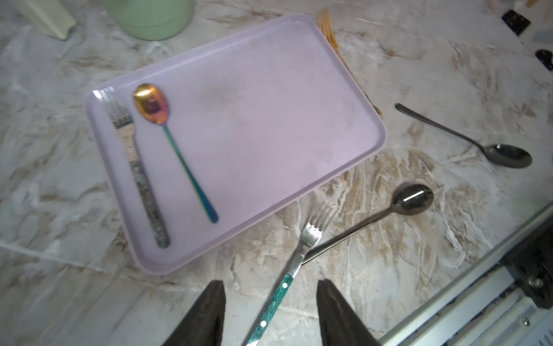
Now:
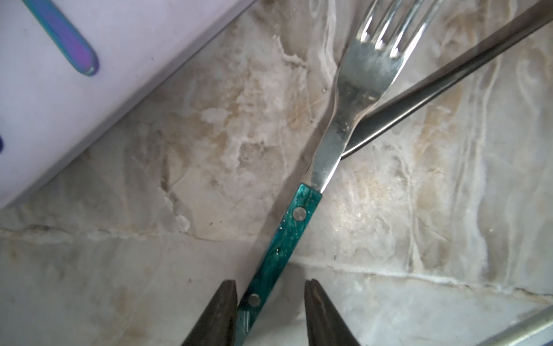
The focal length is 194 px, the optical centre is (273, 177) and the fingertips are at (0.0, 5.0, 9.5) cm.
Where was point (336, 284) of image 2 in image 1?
[298, 321]
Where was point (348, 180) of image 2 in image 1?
[303, 274]
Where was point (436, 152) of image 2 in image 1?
[334, 266]
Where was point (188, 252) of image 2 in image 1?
[236, 300]
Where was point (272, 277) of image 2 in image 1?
[271, 314]
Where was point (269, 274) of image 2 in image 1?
[270, 312]
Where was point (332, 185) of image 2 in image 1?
[297, 275]
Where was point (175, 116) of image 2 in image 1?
[241, 241]
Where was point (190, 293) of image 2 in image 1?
[233, 322]
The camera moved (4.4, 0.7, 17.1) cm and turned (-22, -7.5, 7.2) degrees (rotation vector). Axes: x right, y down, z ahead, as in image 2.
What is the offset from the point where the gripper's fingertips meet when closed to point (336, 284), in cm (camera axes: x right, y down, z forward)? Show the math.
In image 1: (298, 321)
Lens distortion: small, but non-square pixels can throw off triangulation
Depth ≈ 10.0 cm
Right of the camera ≈ 3.2 cm
Down from the camera ≈ 5.2 cm
Offset = (right, down, depth) − fingertips = (3.2, 5.2, 10.0) − (0.0, 5.0, 9.5) = (3.2, 0.2, 0.5) cm
Would closing now pinch that exact spot? maybe
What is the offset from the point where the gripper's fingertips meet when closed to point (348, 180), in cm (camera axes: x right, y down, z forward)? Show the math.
In image 1: (303, 274)
Lens distortion: small
With the camera's turn undone = (303, 274) rotated by (22, 7.5, -7.2) degrees = (332, 189)
Shift in x = 332 − 348 = -16 px
Pixels from centre = 332 − 273 = 59 px
Depth = (focal length × move right − pixels from centre × move ahead) / shift = (194 × 4.4 − 59 × 17.1) / (-16) = (853.6 − 1008.9) / (-16) = -155.3 / (-16) = 9.7 cm
Right of the camera = (x − centre x) × depth / focal length = (348 − 273) × 9.7 / 194 = 3.8 cm
Down from the camera = (y − centre y) × depth / focal length = (180 − 177) × 9.7 / 194 = 0.1 cm
Offset = (right, down, depth) − fingertips = (3.8, 0.1, 9.7) − (0.0, 5.0, 9.5) = (3.8, -4.9, 0.2) cm
Would closing now pinch that exact spot? no
